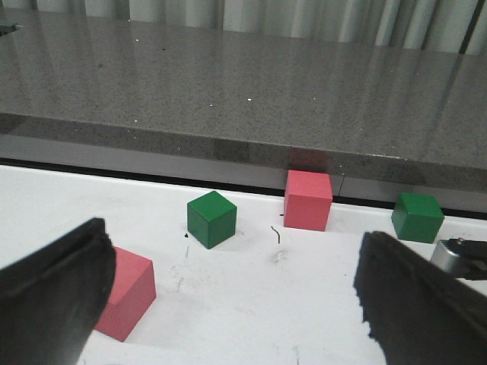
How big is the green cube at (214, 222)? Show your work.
True size ≈ 6.6 cm
Edges: (199, 197), (224, 239)
Apparent size = √((224 − 199)² + (239 − 197)²) = 49 px
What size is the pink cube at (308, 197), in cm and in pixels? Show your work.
True size ≈ 8.1 cm
Edges: (305, 229), (311, 173)
Apparent size = √((311 − 305)² + (229 − 173)²) = 56 px
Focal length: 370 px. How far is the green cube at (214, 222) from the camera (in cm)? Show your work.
Depth = focal length × true size / apparent size = 370 × 6.6 / 49 = 49.8 cm
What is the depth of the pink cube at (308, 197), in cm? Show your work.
Depth = focal length × true size / apparent size = 370 × 8.1 / 56 = 53.5 cm
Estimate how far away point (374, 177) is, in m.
0.559
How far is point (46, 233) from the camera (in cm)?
49.9
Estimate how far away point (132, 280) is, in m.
0.371
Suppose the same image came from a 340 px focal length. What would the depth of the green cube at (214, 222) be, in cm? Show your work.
Depth = focal length × true size / apparent size = 340 × 6.6 / 49 = 45.8 cm
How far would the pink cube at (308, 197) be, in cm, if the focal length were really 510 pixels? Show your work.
Depth = focal length × true size / apparent size = 510 × 8.1 / 56 = 73.8 cm
